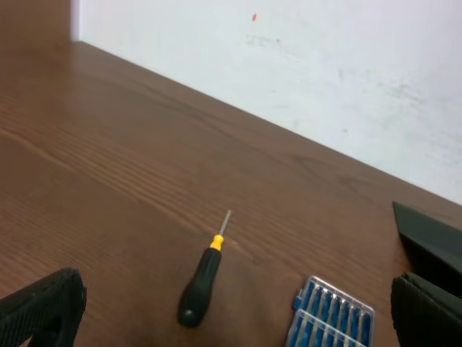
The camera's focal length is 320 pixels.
Question: For the TCP to reach the screwdriver, what translation is needed in the TCP frame? Answer in centimetres. Roughly is fine.
Answer: left: 3, down: 13, forward: 12

